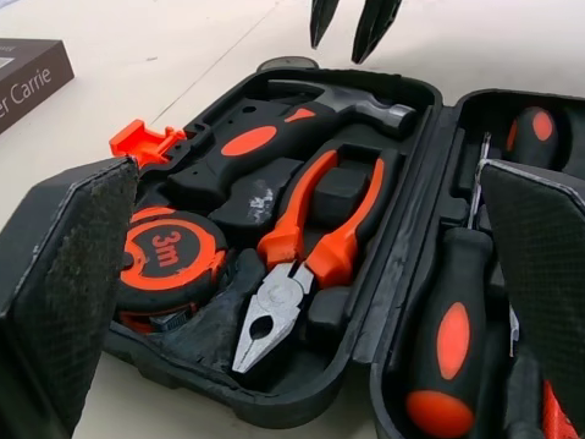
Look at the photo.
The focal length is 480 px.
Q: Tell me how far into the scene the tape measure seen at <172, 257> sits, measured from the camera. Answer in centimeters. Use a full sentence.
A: The tape measure seen at <172, 257> has a depth from the camera of 21.6 cm.
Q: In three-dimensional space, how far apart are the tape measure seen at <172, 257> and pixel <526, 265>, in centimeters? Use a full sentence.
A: Pixel <526, 265> lies at a distance from the tape measure seen at <172, 257> of about 16.3 cm.
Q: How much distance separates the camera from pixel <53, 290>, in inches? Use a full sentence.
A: Pixel <53, 290> appears at a camera distance of 2.4 in.
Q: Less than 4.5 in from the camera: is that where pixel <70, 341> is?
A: Yes
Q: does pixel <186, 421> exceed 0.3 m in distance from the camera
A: No
